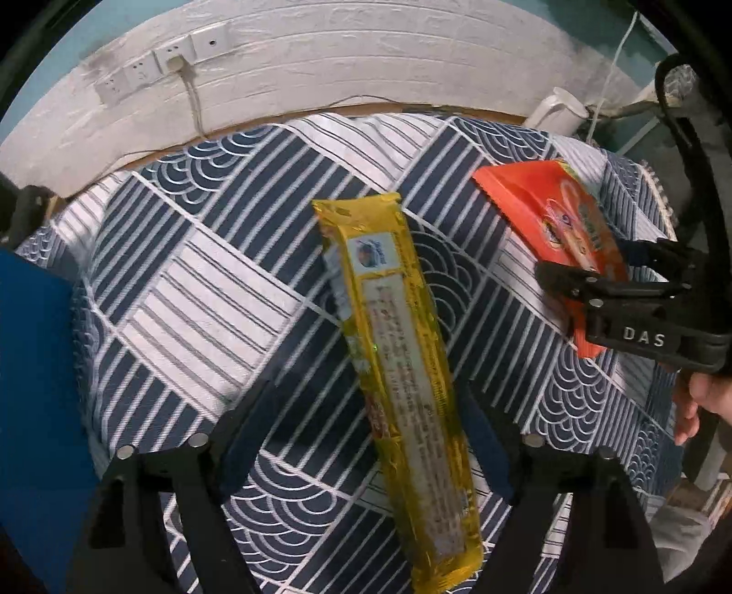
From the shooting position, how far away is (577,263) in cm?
13.7

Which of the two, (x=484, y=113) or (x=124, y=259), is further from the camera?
(x=484, y=113)

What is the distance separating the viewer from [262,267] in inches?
5.12

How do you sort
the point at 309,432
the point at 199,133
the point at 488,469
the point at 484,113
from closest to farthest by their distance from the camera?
the point at 488,469
the point at 309,432
the point at 199,133
the point at 484,113

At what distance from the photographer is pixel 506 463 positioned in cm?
6.4

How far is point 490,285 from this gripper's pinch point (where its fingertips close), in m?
0.091

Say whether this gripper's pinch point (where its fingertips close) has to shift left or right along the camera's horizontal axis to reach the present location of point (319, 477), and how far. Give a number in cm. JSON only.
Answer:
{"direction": "left", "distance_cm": 2.1}

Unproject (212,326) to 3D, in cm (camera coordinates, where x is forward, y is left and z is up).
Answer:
(12.0, 7.3, -0.9)

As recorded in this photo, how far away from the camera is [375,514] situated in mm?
116

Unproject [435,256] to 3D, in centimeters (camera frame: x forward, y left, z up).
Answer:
(14.9, -3.9, 2.8)

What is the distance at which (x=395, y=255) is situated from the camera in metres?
0.112

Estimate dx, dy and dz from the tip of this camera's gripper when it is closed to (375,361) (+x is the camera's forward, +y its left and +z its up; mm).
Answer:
(-26, -5, 15)

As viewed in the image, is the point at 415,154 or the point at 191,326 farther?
the point at 415,154

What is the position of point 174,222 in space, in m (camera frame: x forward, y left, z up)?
(0.122, 0.103, 0.046)

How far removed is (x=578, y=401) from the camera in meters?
0.149

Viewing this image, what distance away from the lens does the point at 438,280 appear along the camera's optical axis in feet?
0.486

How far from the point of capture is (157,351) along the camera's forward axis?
4.30 inches

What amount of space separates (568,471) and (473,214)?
145 mm

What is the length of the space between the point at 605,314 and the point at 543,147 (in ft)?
0.503

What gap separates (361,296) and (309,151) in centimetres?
9.1

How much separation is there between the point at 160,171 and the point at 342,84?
607mm

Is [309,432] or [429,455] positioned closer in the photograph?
[429,455]

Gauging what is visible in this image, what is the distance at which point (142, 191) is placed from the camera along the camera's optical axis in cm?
11.7

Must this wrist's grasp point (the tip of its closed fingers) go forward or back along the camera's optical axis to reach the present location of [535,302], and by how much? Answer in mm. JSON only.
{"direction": "forward", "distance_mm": 27}

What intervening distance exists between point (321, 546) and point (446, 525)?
0.217ft

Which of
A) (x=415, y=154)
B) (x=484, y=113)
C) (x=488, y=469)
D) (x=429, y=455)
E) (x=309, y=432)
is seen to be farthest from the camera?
(x=484, y=113)
